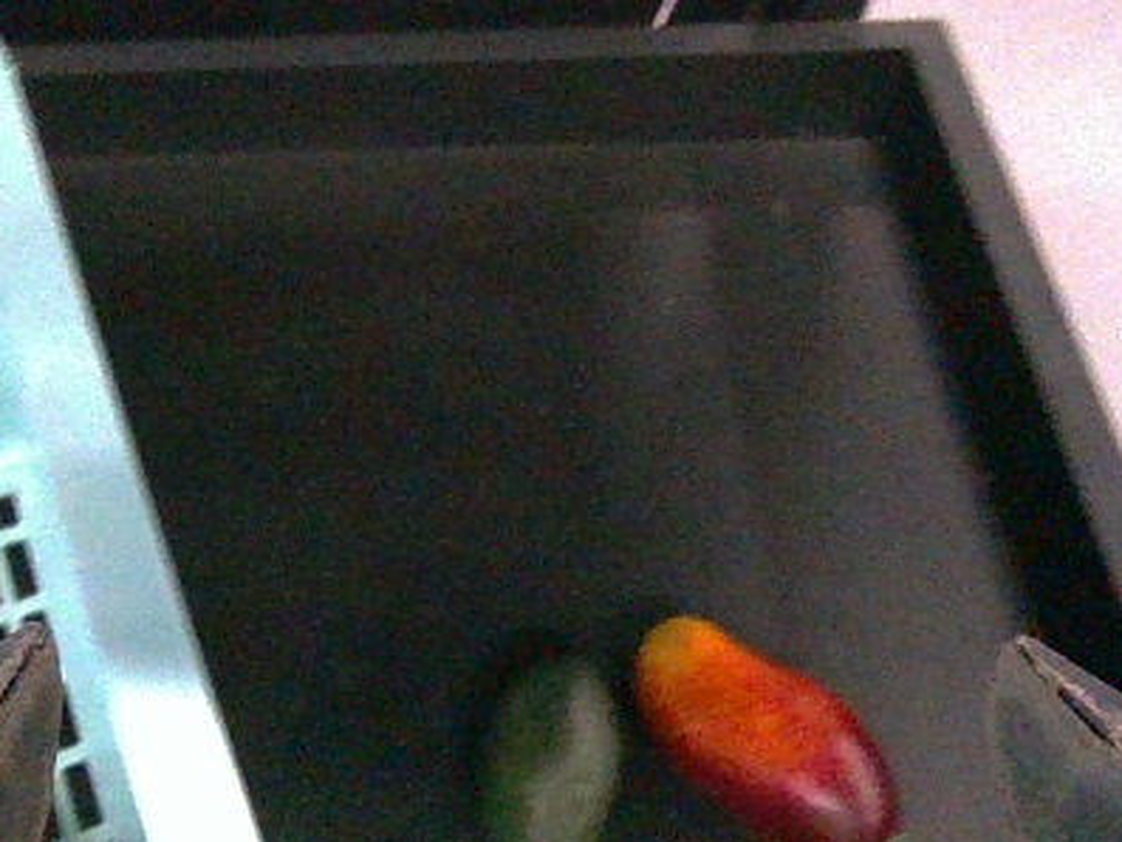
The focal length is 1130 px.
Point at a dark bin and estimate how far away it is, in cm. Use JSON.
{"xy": [999, 295], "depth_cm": 55.9}
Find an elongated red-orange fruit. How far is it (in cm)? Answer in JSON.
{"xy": [764, 744], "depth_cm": 45.1}
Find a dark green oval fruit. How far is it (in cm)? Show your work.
Location: (549, 778)
Edges: (479, 782), (617, 782)
Size in the image = 617 - 479 = 138 px
Physical size ~ 5.6 cm
Depth = focal length * physical size / size in the image = 1130 * 5.6 / 138 = 45.9 cm
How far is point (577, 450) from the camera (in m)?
0.590
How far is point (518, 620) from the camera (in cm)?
52.9
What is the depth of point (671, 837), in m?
0.468
